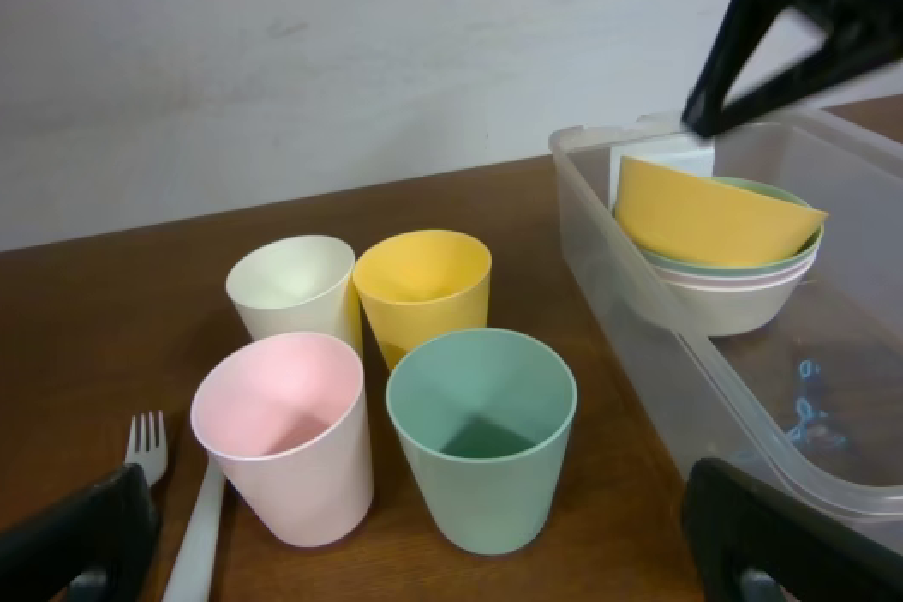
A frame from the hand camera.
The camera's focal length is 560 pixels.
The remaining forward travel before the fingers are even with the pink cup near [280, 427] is 157 millimetres.
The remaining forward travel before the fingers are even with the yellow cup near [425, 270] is 247 millimetres.
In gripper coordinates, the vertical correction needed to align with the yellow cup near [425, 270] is 66 millimetres down.
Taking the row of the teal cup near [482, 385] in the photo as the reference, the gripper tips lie below it.
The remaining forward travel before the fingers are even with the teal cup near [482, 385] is 151 millimetres.
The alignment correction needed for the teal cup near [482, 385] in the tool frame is 28 millimetres right and 85 millimetres down.
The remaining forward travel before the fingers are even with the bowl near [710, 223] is 216 millimetres.
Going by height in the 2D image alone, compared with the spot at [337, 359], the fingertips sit lower.
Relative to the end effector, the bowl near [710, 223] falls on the right.
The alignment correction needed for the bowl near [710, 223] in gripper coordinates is 154 millimetres right and 25 millimetres down.
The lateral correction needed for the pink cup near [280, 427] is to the left.
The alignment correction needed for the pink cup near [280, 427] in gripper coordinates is 75 millimetres left and 116 millimetres down.
